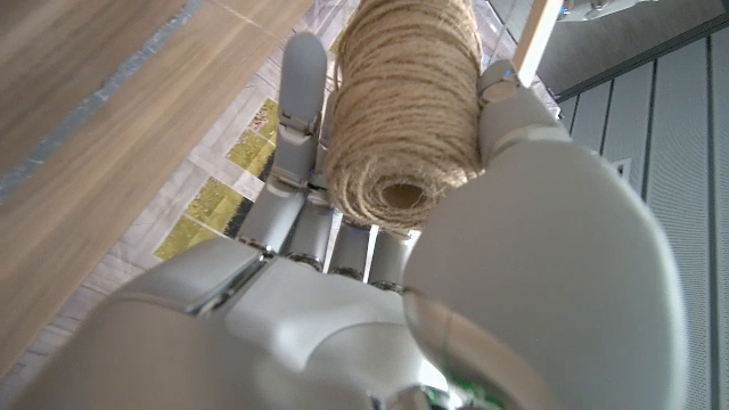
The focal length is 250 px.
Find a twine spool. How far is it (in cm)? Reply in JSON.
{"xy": [403, 149], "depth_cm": 7.9}
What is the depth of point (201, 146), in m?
0.470
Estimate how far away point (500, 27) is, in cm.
88.3
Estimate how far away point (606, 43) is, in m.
1.618
